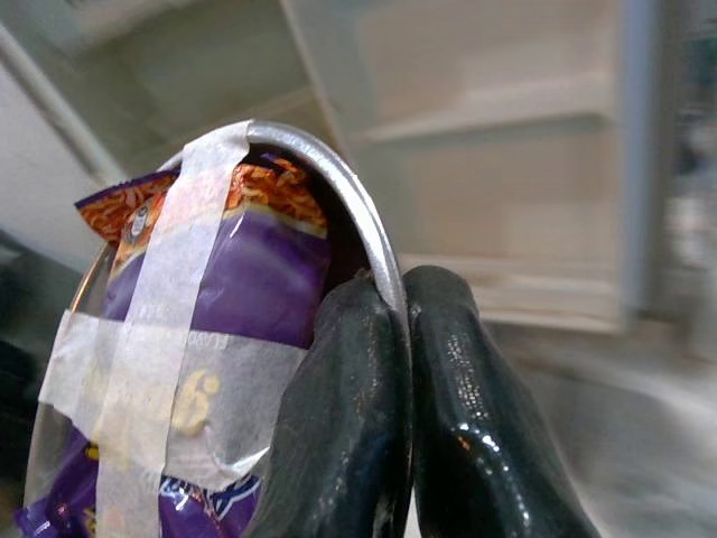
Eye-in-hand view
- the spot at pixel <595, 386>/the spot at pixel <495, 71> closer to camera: The spot at pixel <495, 71>.
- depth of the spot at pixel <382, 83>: 55.8 cm.
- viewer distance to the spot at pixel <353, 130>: 59.1 cm.
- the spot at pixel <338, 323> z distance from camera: 7.4 cm.
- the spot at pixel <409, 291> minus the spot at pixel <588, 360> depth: -83.6 cm.
